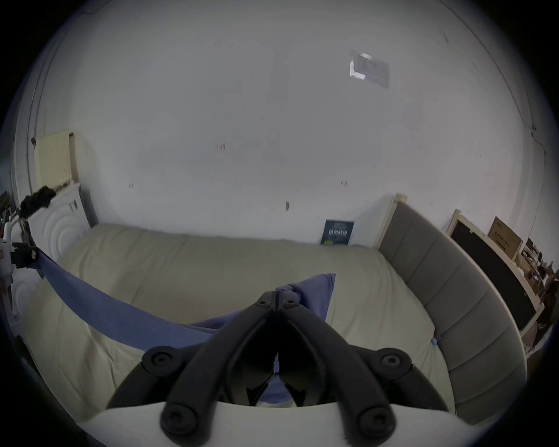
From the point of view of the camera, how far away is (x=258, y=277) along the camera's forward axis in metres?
0.627

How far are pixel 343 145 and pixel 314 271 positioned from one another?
0.593 metres

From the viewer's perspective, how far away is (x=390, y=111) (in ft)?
1.897

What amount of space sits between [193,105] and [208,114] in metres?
0.102

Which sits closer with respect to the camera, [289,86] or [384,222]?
[289,86]

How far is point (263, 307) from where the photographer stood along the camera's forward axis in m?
0.087

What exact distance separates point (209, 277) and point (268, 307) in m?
0.597

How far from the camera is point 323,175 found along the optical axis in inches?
30.00

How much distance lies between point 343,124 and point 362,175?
278mm

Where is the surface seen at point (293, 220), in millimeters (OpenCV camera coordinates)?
(74, -19, 877)

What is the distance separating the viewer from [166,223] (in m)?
0.866

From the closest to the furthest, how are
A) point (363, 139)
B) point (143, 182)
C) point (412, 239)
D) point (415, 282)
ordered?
point (415, 282)
point (412, 239)
point (363, 139)
point (143, 182)

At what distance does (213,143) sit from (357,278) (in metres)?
0.887

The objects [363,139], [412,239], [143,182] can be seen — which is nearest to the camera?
[412,239]

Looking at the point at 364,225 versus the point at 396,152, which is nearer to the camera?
the point at 396,152

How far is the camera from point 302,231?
91.5 cm

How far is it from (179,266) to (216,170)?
1.555ft

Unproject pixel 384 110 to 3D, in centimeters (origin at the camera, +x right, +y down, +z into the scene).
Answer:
(51.6, -56.1, 58.0)

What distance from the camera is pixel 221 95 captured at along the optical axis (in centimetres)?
56.0

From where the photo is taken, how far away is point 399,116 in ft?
1.917

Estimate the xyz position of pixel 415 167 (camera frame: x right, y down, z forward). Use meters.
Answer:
(0.796, -0.331, 0.716)

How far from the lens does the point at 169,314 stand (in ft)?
1.361
